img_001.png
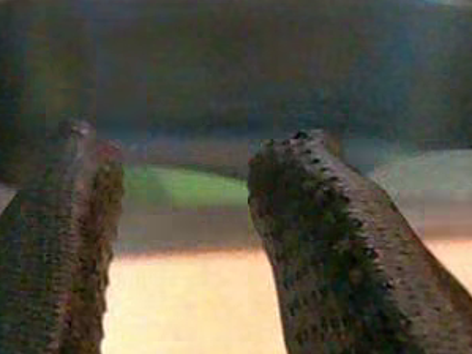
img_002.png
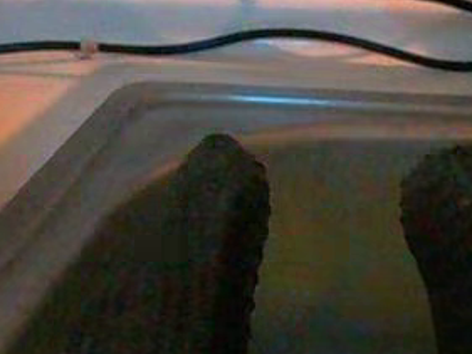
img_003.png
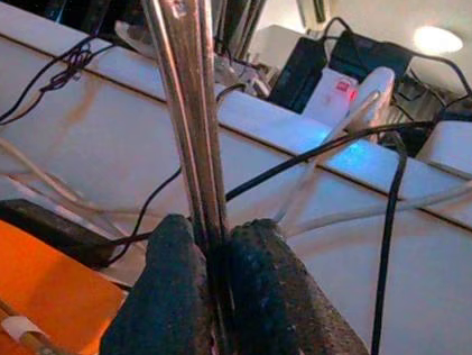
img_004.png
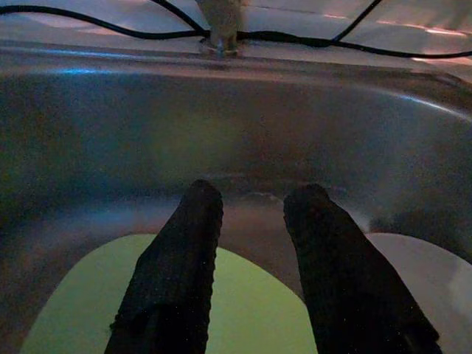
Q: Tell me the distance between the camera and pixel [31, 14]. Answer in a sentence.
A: Relative to the camera, pixel [31, 14] sits at a depth of 11.2 inches.
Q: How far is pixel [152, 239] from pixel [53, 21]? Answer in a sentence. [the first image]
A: The vector from pixel [152, 239] to pixel [53, 21] has a length of 14.7 inches.
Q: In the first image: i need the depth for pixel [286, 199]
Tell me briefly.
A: Pixel [286, 199] is at a depth of 3.7 inches.
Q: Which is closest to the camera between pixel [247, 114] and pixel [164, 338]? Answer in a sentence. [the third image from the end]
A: For pixel [247, 114] versus pixel [164, 338], closer to the camera is pixel [164, 338].
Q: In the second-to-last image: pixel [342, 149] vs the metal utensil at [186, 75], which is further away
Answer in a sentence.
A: Between pixel [342, 149] and the metal utensil at [186, 75], the object deeper in the scene is pixel [342, 149].
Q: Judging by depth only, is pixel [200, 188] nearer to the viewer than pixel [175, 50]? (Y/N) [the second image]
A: Y.
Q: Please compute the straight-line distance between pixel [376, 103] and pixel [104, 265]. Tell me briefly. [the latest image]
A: The distance from pixel [376, 103] to pixel [104, 265] is 12.3 inches.
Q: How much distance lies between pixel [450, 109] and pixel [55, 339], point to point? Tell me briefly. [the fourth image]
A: The straight-line distance between pixel [450, 109] and pixel [55, 339] is 15.7 inches.
